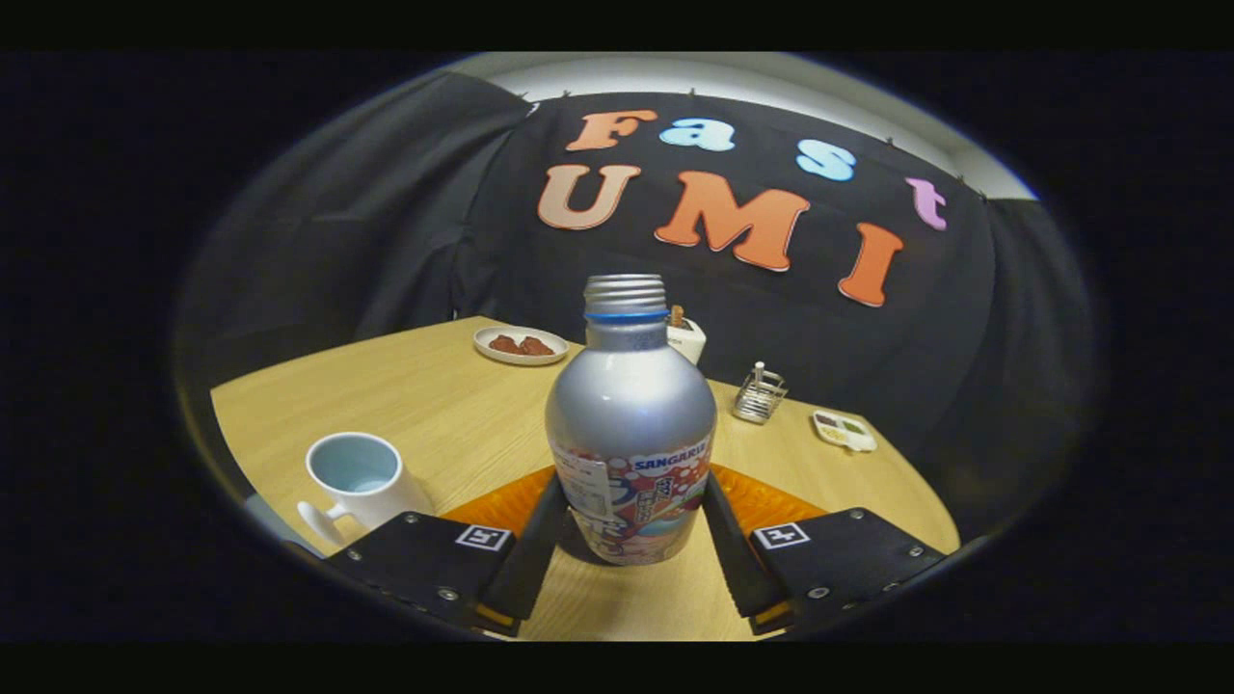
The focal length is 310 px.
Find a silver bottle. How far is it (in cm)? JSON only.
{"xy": [632, 425], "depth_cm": 9.8}
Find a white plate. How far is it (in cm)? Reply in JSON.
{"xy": [521, 345], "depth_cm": 70.6}
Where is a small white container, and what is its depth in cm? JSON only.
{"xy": [686, 336], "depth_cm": 58.5}
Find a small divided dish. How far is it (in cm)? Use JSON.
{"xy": [845, 431], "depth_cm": 59.1}
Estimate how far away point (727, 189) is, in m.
0.738
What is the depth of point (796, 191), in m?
0.675
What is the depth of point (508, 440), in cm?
36.0
